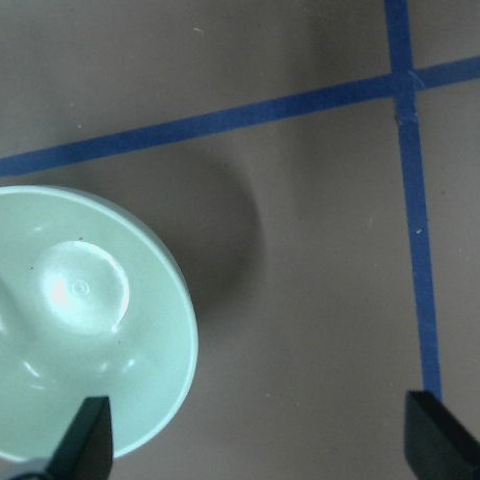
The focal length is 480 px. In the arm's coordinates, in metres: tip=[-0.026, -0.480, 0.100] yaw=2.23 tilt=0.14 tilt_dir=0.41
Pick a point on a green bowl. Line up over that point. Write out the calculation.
Green bowl: pixel (35, 300)
Going straight down, the gripper lands at: (249, 298)
Error right in the image ≈ -0.113 m
Error up in the image ≈ 0.001 m
Image right, in the arm's axes = (cos(yaw), sin(yaw)) = (cos(2.23), sin(2.23)) = (-0.612, 0.790)
Image up, in the arm's axes = (-sin(yaw), cos(yaw)) = (-0.790, -0.612)
Move = error right × image right + error up × image up = -0.113 × (-0.612, 0.790) + 0.001 × (-0.790, -0.612) = (0.068, -0.090) m
Goal = tip + move = (-0.026, -0.480) + (0.068, -0.090) = (0.042, -0.570) m
Distance to move = √(0.068² + (-0.090)²) = 0.113 m
Lined up before the move (within 0.02 m)? 0.113 ≥ 0.02, so no
